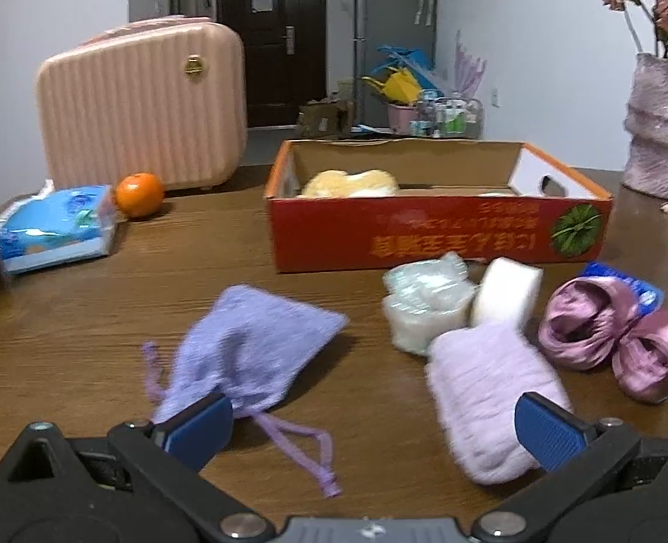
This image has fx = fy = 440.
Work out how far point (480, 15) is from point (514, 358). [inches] 89.3 in
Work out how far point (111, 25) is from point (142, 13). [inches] 12.0 in
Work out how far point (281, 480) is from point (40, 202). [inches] 17.0 in
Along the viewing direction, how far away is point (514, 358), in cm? 19.9 cm
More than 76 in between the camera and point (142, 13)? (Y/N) Y
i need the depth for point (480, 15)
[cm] 190.4 cm
